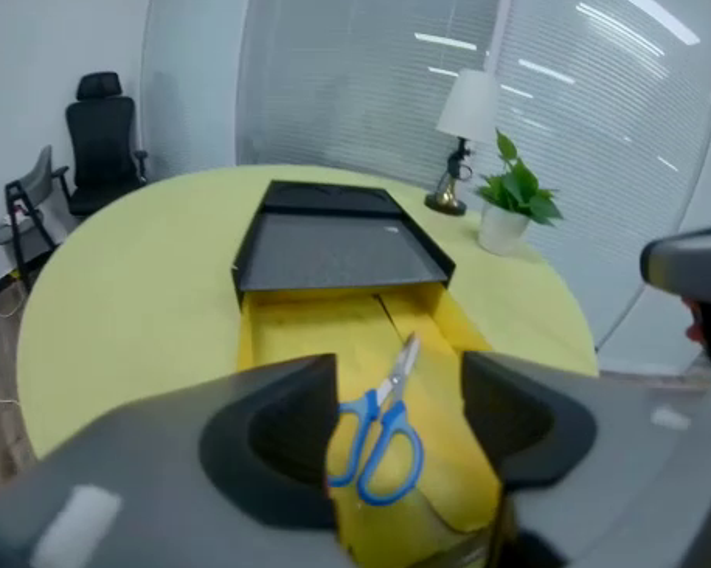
**Question:** How much more depth does the spot at pixel 267,41 have than the spot at pixel 437,444?
**Answer:** 51.5 cm

**Question:** Distance from the scissors @ 381,432 to the spot at pixel 596,213?
**Answer:** 110.6 cm

**Question:** Give me the range from the camera to the scissors @ 381,432.
**Answer:** 16.0 cm

**Question:** Report the depth value at the spot at pixel 278,322.
**Answer:** 23.7 cm

**Question:** Of the spot at pixel 359,42 and the spot at pixel 388,205, which one is farther from the camera?
**Answer:** the spot at pixel 359,42

**Question:** From this vantage point, how far off is the spot at pixel 596,213?
**Answer:** 61.4 cm

**Question:** Estimate, in the real 3D scene, the distance from the spot at pixel 437,444 to the spot at pixel 469,182.
**Answer:** 86.4 cm

**Question:** Depth to the spot at pixel 469,182, please.
**Answer:** 75.5 cm

